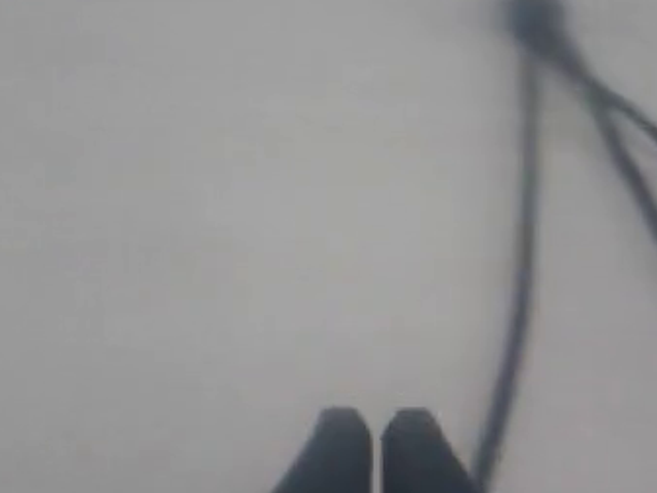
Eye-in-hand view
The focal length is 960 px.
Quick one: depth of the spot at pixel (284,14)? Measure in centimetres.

50.3 centimetres

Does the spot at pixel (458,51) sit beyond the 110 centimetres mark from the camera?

No

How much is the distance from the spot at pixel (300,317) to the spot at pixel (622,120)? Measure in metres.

0.232 metres

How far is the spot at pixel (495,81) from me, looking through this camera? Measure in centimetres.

49.9 centimetres

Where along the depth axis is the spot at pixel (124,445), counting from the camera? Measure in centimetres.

31.3 centimetres

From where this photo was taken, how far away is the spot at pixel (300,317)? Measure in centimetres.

36.3 centimetres

